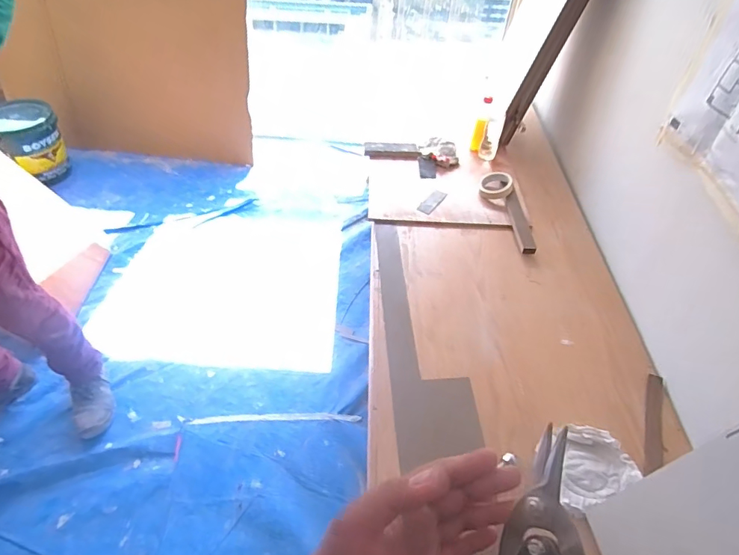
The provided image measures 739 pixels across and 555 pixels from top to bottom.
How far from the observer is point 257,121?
104.23 inches

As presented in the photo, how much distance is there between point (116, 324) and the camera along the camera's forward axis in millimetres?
1830

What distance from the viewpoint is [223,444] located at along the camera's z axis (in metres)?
1.434

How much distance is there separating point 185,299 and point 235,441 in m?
0.736

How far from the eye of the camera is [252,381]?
1.643m

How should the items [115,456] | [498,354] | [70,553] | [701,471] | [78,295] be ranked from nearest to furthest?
[701,471] → [498,354] → [70,553] → [115,456] → [78,295]

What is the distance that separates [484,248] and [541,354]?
1.090 ft

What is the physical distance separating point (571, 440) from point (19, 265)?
1247mm

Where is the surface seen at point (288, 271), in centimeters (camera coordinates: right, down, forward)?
(-34.3, -2.4, 201.3)

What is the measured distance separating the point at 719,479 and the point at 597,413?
1.062 ft

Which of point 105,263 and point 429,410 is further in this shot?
point 105,263

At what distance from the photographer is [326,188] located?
7.940 ft

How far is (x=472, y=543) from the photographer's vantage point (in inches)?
13.92

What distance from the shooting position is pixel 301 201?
7.607 ft

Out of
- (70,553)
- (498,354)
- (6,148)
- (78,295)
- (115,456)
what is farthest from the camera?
(6,148)

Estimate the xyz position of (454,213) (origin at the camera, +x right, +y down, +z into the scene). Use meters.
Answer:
(0.236, -0.178, 1.327)

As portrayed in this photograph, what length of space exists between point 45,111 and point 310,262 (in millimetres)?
1407

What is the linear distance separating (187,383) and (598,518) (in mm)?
1293

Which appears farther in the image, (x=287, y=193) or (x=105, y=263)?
(x=287, y=193)

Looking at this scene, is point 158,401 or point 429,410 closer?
point 429,410

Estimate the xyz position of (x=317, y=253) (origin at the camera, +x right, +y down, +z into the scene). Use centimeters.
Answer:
(-23.0, -10.4, 207.5)

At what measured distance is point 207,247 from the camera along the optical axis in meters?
2.068

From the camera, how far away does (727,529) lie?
595mm
